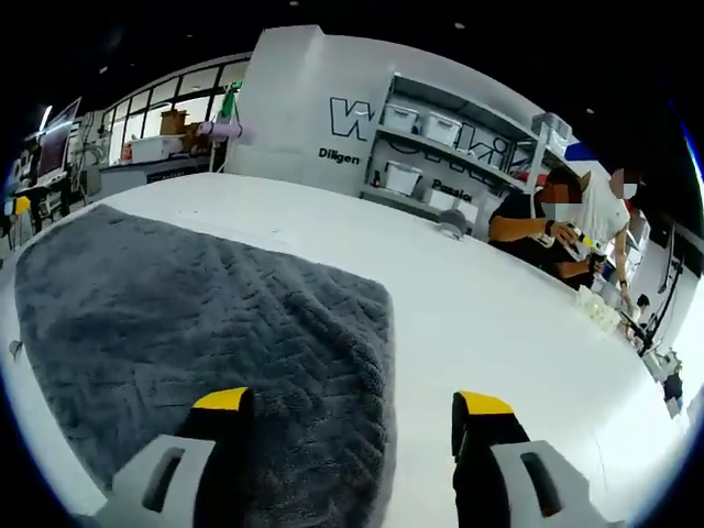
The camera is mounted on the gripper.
Relative to the camera, is point <502, 408> nearer than point <336, 416>? (Y/N)
Y.
Distance from camera: which is greater, point <437, 193> or point <352, 208>? Tell me briefly.
Point <437, 193> is further away.
Please tell me the depth of point <359, 429> as seen from the camera. Tell me briefly.
Roughly 12.1 cm from the viewpoint.
